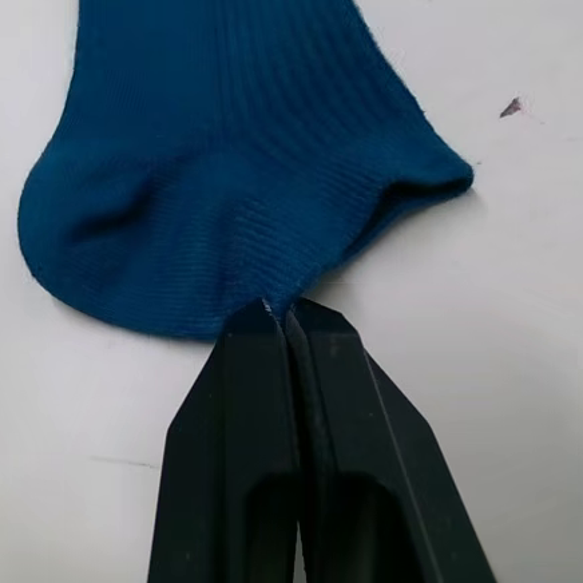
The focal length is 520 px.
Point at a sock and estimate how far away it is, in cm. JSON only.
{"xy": [240, 141], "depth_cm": 11.5}
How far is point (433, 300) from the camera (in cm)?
9.5
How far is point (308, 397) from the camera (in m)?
0.067
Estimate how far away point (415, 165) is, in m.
0.102
